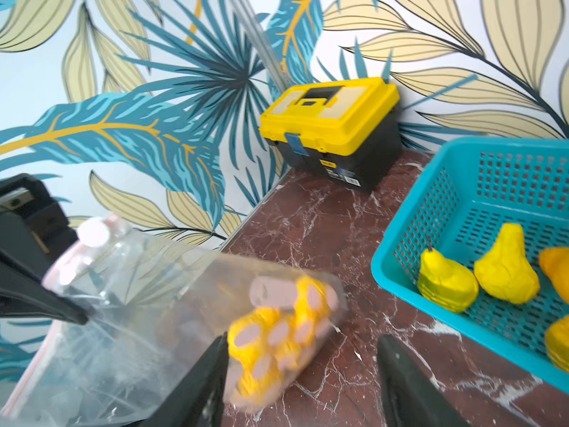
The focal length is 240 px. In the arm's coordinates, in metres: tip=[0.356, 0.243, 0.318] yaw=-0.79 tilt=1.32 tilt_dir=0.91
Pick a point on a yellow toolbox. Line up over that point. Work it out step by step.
Yellow toolbox: at (332, 119)
Where the gripper would land: below the picture
Error right in the picture ≈ 0.009 m
Error up in the picture ≈ 0.421 m
Picture right, in the arm's axes = (cos(yaw), sin(yaw)) = (cos(-0.79), sin(-0.79)) = (0.704, -0.710)
Picture up, in the arm's axes = (-sin(yaw), cos(yaw)) = (0.710, 0.704)
Move = error right × picture right + error up × picture up = 0.009 × (0.704, -0.710) + 0.421 × (0.710, 0.704) = (0.305, 0.290) m
Target = tip + move = (0.356, 0.243) + (0.305, 0.290) = (0.661, 0.533) m
Distance to move = √(0.305² + 0.290²) = 0.421 m
Lined up before the move (within 0.02 m)? 0.421 ≥ 0.02, so no
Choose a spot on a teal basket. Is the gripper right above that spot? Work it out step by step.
Teal basket: at (427, 221)
Where the gripper would land: below the picture
Error right in the picture ≈ 0.103 m
Error up in the picture ≈ 0.229 m
Picture right, in the arm's axes = (cos(yaw), sin(yaw)) = (cos(-0.79), sin(-0.79)) = (0.704, -0.710)
Picture up, in the arm's axes = (-sin(yaw), cos(yaw)) = (0.710, 0.704)
Move = error right × picture right + error up × picture up = 0.103 × (0.704, -0.710) + 0.229 × (0.710, 0.704) = (0.235, 0.088) m
Target = tip + move = (0.356, 0.243) + (0.235, 0.088) = (0.591, 0.331) m
Distance to move = √(0.235² + 0.088²) = 0.251 m
Lined up (within 0.02 m)? 0.251 ≥ 0.02, so no
